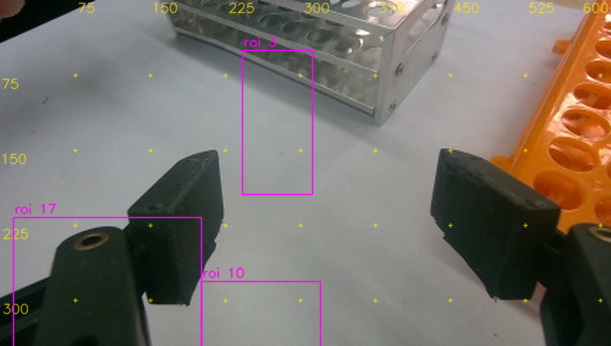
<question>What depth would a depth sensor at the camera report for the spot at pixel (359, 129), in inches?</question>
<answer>8.9 inches</answer>
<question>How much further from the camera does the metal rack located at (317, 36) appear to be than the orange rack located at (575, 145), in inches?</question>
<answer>3.0 inches</answer>
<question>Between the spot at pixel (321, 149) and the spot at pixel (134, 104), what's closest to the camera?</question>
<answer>the spot at pixel (321, 149)</answer>
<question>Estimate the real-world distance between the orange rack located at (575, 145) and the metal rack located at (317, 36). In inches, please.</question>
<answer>6.3 inches</answer>
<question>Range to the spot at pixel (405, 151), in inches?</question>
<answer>8.3 inches</answer>
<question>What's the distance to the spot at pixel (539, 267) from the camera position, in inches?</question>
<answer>2.8 inches</answer>
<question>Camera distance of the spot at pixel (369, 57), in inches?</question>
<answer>7.8 inches</answer>
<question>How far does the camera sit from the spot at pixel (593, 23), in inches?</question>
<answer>7.6 inches</answer>
